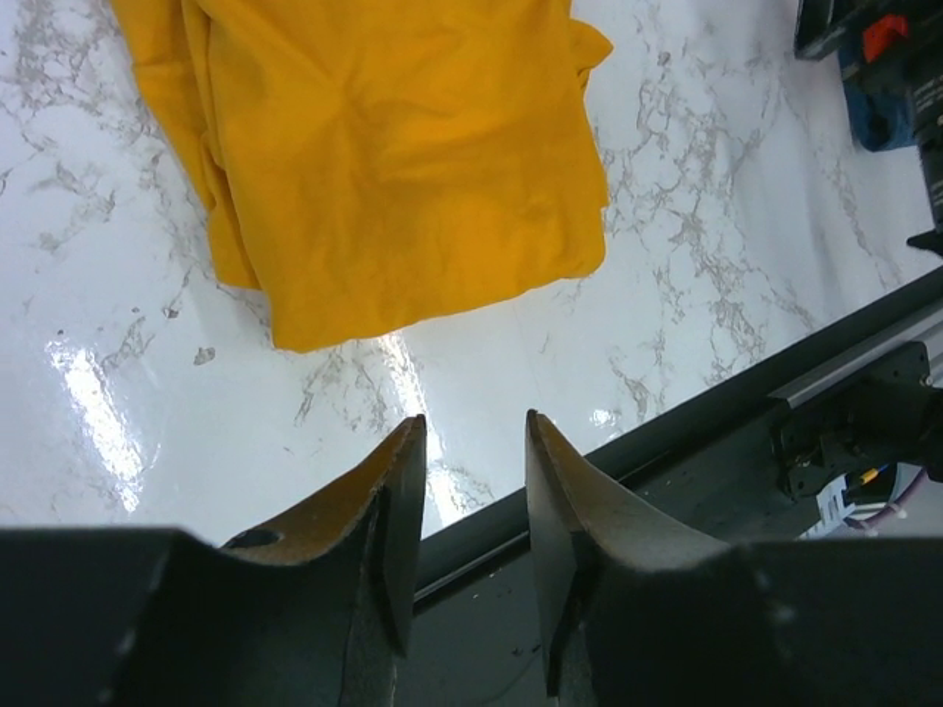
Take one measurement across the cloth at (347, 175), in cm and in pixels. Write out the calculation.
Physical span ≈ 20.4 cm
Edge pixels: (189, 175), (603, 175)
Apparent span = 603 - 189 = 414 px
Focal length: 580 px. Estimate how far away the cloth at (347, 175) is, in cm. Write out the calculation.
Distance from the camera = focal length × physical span / apparent span = 580 × 20.4 / 414 = 28.6 cm
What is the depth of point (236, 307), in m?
0.282
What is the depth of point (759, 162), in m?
0.425
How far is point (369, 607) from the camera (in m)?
0.075
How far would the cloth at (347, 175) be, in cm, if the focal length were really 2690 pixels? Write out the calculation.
Distance from the camera = focal length × physical span / apparent span = 2690 × 20.4 / 414 = 132.6 cm
